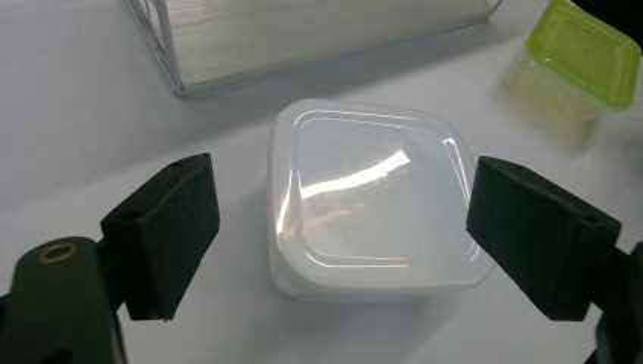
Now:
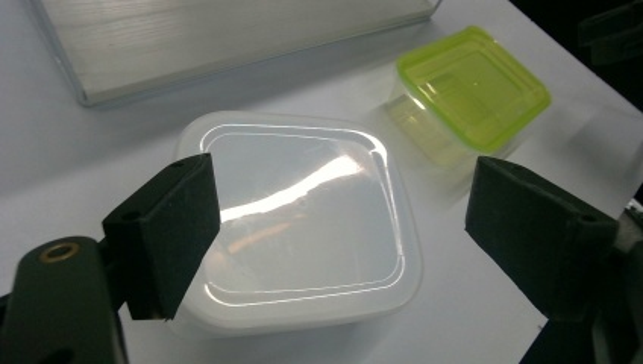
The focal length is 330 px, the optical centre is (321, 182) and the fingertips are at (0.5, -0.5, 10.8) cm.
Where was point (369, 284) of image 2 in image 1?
[447, 259]
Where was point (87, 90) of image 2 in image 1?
[183, 82]
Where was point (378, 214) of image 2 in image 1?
[452, 197]
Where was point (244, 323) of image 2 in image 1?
[338, 283]
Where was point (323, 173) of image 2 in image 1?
[400, 157]
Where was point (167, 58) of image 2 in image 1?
[250, 54]
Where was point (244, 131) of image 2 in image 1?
[330, 117]
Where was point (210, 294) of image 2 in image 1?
[309, 256]
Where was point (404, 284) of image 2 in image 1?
[479, 262]
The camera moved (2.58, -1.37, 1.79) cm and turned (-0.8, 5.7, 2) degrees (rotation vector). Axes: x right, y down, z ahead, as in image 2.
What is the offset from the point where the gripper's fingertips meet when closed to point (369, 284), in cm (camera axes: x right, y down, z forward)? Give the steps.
Match in image 1: (447, 259)
Lens distortion: small
Without the rotation = (447, 259) rotated by (0.8, -5.7, -2) degrees = (413, 248)
Parallax in x = 413 - 369 = 44 px
Pixels from centre = 413 - 321 = 92 px
Depth = (focal length * move right - pixels from centre * move ahead) / parallax = (330 * 2.58 - 92 * 1.79) / 44 = (851.4 - 164.68) / 44 = 686.72 / 44 = 15.6 cm
Right of the camera = (x - centre x) * depth / focal length = (369 - 321) * 15.6 / 330 = 2.3 cm
Down from the camera = (y - centre y) * depth / focal length = (284 - 182) * 15.6 / 330 = 4.8 cm
Offset = (right, down, depth) - fingertips = (2.3, 4.8, 15.6) - (0.5, -0.5, 10.8) = (1.8, 5.3, 4.8) cm
Between the fingers? no
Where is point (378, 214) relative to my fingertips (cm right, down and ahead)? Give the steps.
Match in image 1: (452, 197)
Lens distortion: small
Without the rotation = (452, 197) rotated by (0.8, -5.7, -2) degrees = (416, 188)
Parallax in x = 416 - 378 = 38 px
Pixels from centre = 416 - 321 = 95 px
Depth = (focal length * move right - pixels from centre * move ahead) / parallax = (330 * 2.58 - 95 * 1.79) / 38 = (851.4 - 170.05) / 38 = 681.35 / 38 = 17.9 cm
Right of the camera = (x - centre x) * depth / focal length = (378 - 321) * 17.9 / 330 = 3.1 cm
Down from the camera = (y - centre y) * depth / focal length = (214 - 182) * 17.9 / 330 = 1.7 cm
Offset = (right, down, depth) - fingertips = (3.1, 1.7, 17.9) - (0.5, -0.5, 10.8) = (2.6, 2.2, 7.1) cm
Between the fingers? no
